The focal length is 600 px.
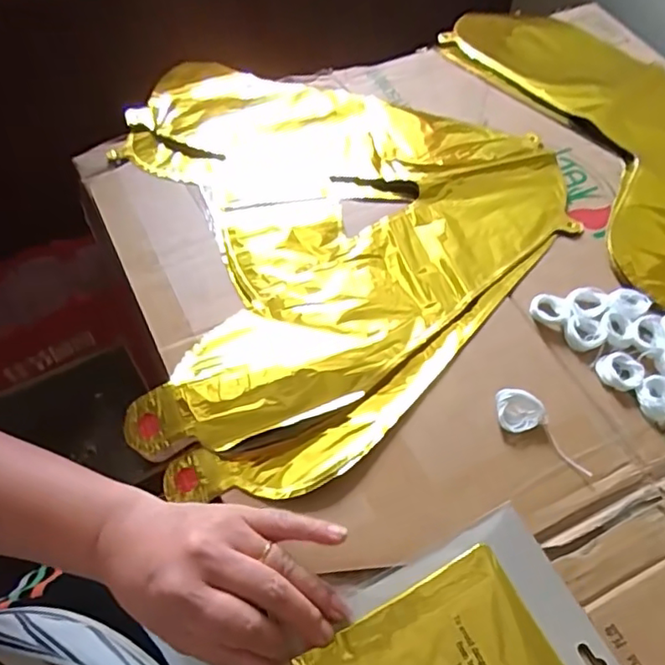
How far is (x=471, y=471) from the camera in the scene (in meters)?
0.376

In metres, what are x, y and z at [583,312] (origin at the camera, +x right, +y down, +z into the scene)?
(0.184, -0.011, 0.446)

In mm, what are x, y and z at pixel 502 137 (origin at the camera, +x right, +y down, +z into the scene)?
(153, -169, 570)

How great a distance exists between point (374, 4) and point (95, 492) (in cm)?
103.4

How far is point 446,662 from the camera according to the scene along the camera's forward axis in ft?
0.998

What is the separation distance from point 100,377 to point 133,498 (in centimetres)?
69.9

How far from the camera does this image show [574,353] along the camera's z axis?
0.438 metres

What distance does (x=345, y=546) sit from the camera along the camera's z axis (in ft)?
1.131

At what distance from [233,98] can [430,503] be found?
424mm

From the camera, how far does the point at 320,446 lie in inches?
14.94

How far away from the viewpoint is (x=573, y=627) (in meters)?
0.319

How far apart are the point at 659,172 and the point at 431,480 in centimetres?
36.9

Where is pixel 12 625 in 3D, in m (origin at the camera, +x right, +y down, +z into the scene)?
(-0.223, 0.205, 0.398)

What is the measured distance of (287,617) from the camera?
0.974ft

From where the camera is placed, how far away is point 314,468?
1.212 feet

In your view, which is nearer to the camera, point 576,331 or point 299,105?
point 576,331

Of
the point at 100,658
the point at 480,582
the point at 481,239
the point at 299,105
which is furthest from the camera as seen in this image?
the point at 299,105

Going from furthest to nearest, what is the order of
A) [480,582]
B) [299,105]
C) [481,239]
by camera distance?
[299,105] > [481,239] > [480,582]

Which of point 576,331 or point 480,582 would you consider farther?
point 576,331

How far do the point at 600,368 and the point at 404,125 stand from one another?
0.280 m

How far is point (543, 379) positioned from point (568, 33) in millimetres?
450

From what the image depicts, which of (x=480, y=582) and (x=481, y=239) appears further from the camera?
(x=481, y=239)

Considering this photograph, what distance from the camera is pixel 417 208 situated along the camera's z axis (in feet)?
1.678
